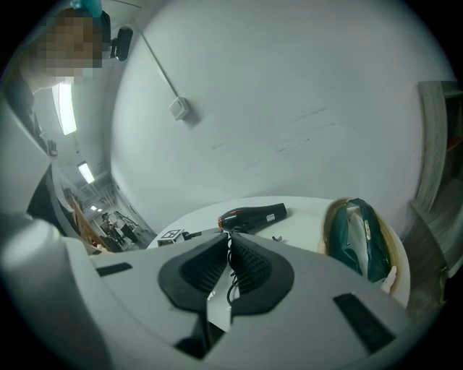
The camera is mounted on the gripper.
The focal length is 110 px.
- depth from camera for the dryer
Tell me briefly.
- The camera is 35.1 cm from the dryer.
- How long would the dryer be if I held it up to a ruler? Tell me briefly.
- It's about 23.8 cm long.
